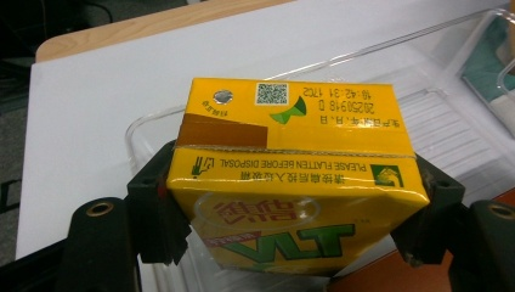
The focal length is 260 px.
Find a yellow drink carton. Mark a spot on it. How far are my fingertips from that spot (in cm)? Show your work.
Where the fingertips would meet: at (281, 151), depth ~ 11.2 cm
Yellow drink carton: at (294, 183), depth ~ 6.9 cm
Forward = object depth - fingertip depth = 6.9 - 11.2 = -4.3 cm
Right of the fingertips ~ 0.0 cm
Down from the fingertips ~ 0.8 cm
Straight-line distance = sqrt(forward**2 + right**2 + down**2) = sqrt((-4.3)**2 + 0.0**2 + 0.8**2) = 4.4 cm
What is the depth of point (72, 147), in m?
0.22
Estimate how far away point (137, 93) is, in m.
0.25
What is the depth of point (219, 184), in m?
0.07
